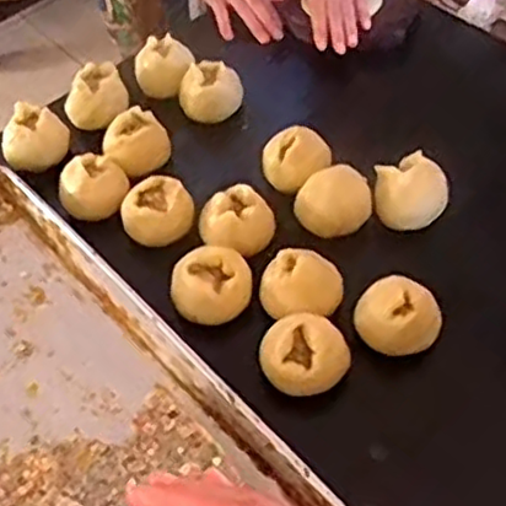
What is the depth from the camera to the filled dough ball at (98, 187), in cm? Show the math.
Edges: (58, 187), (130, 187)
Actual span across the view ~ 8.0 cm
Apparent span = 130 - 58 = 72 px
Focal length ~ 800 px
Depth = focal length * actual span / apparent span = 800 * 8.0 / 72 = 88.9 cm
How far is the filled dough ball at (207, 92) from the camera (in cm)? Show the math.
Edges: (178, 94), (244, 94)
Actual span across the view ~ 8.1 cm
Apparent span = 244 - 178 = 66 px
Depth = focal length * actual span / apparent span = 800 * 8.1 / 66 = 98.2 cm
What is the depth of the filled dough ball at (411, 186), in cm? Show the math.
Edges: (417, 150), (417, 231)
Actual span across the view ~ 8.4 cm
Apparent span = 231 - 150 = 81 px
Depth = focal length * actual span / apparent span = 800 * 8.4 / 81 = 83.0 cm
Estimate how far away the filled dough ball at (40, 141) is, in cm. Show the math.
Edges: (34, 104), (35, 172)
Actual span across the view ~ 8.1 cm
Apparent span = sqrt((35 - 34)**2 + (172 - 104)**2) = 68 px
Depth = focal length * actual span / apparent span = 800 * 8.1 / 68 = 95.3 cm
